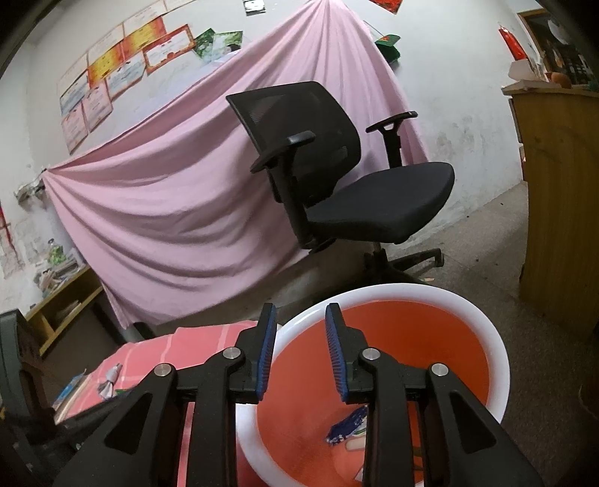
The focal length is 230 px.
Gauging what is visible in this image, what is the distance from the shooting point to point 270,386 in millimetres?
235

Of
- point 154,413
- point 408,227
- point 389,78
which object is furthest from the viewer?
point 389,78

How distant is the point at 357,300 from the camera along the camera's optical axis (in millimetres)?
303

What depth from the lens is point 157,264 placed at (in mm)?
933

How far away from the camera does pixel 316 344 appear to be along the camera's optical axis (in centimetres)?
29.4

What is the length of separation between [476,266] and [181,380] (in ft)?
3.715

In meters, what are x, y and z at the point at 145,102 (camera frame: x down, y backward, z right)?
(-0.710, -0.758, -0.735)

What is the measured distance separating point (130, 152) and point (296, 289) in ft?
3.524

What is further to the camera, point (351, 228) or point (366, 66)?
point (366, 66)

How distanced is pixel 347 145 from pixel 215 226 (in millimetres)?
651

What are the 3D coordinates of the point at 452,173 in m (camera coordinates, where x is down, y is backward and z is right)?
(-0.234, -0.562, 0.476)

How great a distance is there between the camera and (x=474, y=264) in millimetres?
826

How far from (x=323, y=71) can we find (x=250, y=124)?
51.5 cm

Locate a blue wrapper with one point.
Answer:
(346, 423)

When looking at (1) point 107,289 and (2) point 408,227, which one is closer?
(2) point 408,227

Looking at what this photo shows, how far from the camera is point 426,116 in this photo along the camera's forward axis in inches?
37.19

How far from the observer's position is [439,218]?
3.775 ft

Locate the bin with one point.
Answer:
[500, 360]

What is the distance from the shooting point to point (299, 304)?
1161 millimetres
